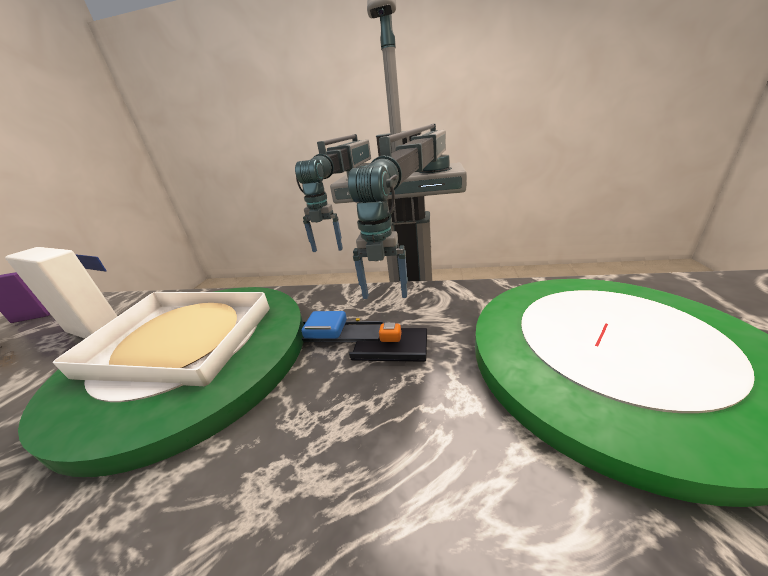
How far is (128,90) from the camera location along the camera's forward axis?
8.630 ft

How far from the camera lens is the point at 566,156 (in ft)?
7.836

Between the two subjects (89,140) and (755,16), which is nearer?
(755,16)

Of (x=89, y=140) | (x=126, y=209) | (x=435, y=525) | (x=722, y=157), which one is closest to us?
(x=435, y=525)

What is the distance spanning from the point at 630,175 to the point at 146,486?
3.319 m

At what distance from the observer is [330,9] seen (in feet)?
7.041

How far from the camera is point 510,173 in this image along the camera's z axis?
8.239 feet

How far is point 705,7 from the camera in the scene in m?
1.870

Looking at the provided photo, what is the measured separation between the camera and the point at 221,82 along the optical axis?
2489mm

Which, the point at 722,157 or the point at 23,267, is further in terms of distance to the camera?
the point at 722,157

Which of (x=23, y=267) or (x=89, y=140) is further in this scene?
(x=89, y=140)

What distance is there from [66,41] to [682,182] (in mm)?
5001

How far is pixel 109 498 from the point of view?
18.93 inches

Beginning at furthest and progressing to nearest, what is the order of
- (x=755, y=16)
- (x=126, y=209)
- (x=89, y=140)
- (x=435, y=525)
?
(x=126, y=209), (x=89, y=140), (x=755, y=16), (x=435, y=525)

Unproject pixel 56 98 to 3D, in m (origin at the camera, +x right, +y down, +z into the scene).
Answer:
(-2.471, -1.430, 2.203)

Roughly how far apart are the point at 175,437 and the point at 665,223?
355.0 cm

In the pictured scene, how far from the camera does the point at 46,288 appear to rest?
0.830 m

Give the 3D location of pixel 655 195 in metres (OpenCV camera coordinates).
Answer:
(2.263, -0.771, 2.434)

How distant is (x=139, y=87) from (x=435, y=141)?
10.228ft

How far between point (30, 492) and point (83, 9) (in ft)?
12.238

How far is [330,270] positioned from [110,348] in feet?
8.375

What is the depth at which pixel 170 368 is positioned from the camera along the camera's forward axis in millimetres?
581

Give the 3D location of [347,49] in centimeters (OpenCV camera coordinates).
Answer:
(-28.1, -183.7, 224.9)
